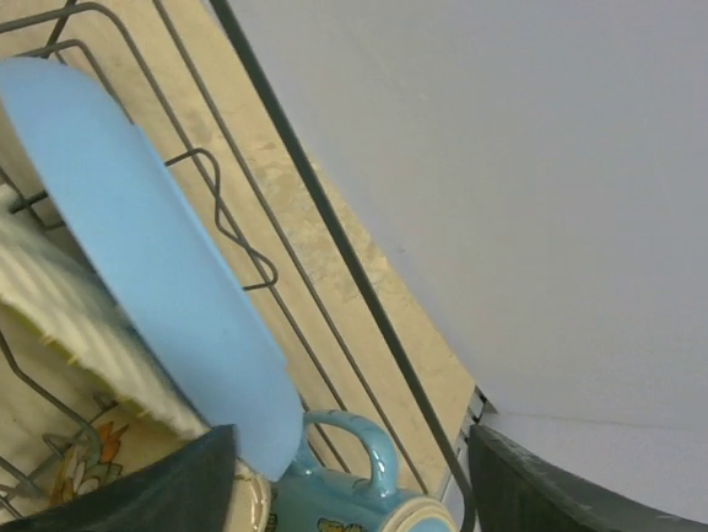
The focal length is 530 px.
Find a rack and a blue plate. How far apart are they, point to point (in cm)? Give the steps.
Rack: pixel (11, 485), depth ~ 26.5 cm
Blue plate: pixel (134, 224), depth ~ 15.2 cm
Offset in the image plane ~ 16.0 cm
Depth offset = 26.5 - 15.2 = 11.3 cm
Straight-line distance = sqrt(offset in the image plane**2 + depth offset**2) = sqrt(16.0**2 + 11.3**2) = 19.6 cm
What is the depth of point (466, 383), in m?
0.60
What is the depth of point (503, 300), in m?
0.49
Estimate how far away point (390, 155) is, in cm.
42.0
